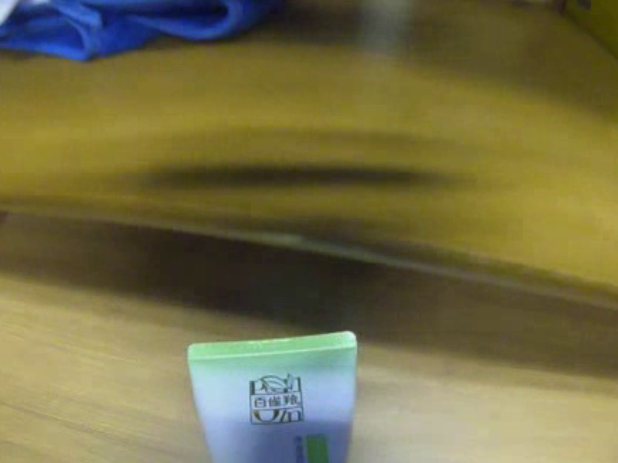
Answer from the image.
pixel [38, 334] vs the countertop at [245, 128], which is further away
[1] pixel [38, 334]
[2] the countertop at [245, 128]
1
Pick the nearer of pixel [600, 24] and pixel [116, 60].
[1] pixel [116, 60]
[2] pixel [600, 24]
1
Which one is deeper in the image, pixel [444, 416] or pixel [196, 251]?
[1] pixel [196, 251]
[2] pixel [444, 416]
1
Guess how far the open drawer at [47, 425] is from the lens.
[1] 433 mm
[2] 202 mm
2
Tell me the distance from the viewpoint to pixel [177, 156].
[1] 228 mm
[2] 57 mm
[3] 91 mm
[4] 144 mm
4
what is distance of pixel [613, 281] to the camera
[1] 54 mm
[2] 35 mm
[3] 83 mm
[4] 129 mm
4
